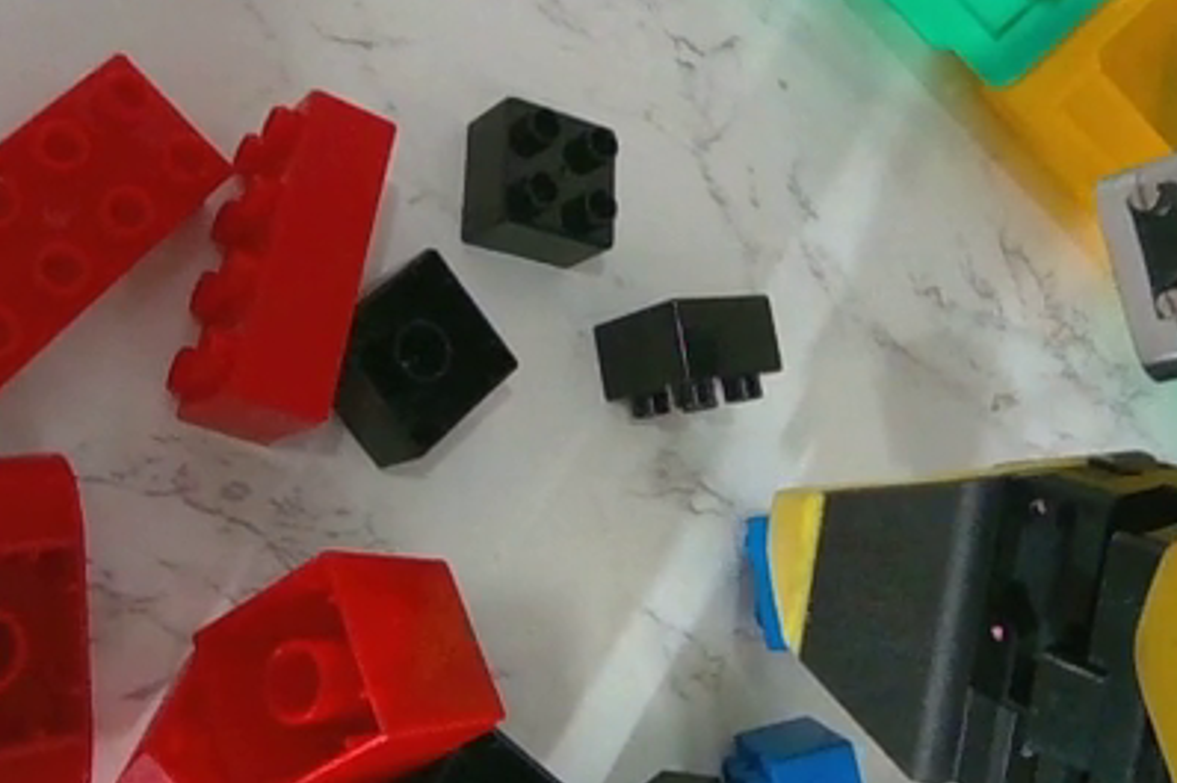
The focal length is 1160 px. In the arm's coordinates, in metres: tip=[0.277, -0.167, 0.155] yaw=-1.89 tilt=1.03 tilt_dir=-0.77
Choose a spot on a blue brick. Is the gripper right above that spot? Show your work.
Blue brick: at (794, 772)
Spot straight below the gripper: (89, 628)
Offset right in the picture ~ 0.144 m
Offset up in the picture ~ -0.027 m
Picture right, in the arm's axes = (cos(yaw), sin(yaw)) = (cos(-1.89), sin(-1.89)) = (-0.314, -0.949)
Picture up, in the arm's axes = (-sin(yaw), cos(yaw)) = (0.949, -0.314)
Move = offset right * picture right + offset up * picture up = 0.144 * (-0.314, -0.949) + (-0.027) * (0.949, -0.314) = (-0.071, -0.128) m
New position = tip + move = (0.277, -0.167) + (-0.071, -0.128) = (0.206, -0.295) m
Length of the move = sqrt((-0.071)**2 + (-0.128)**2) = 0.146 m
Lined up (within 0.02 m)? 0.146 >= 0.02, so no
